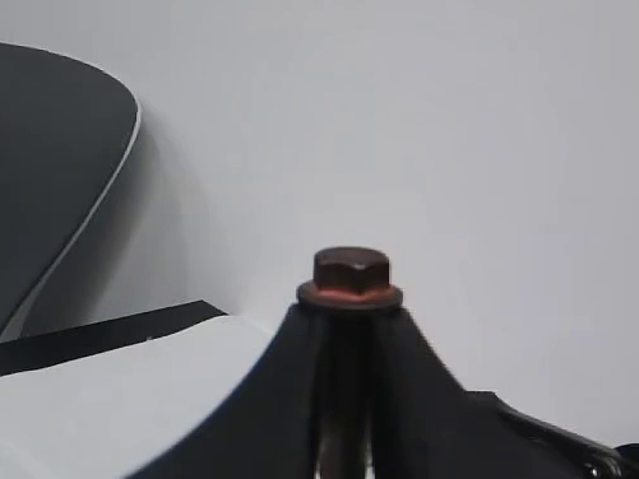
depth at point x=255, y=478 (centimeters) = 6.7
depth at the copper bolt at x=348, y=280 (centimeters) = 11.3
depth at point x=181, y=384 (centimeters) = 63.0
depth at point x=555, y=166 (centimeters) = 59.7
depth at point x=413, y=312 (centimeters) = 70.2
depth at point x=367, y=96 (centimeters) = 69.8
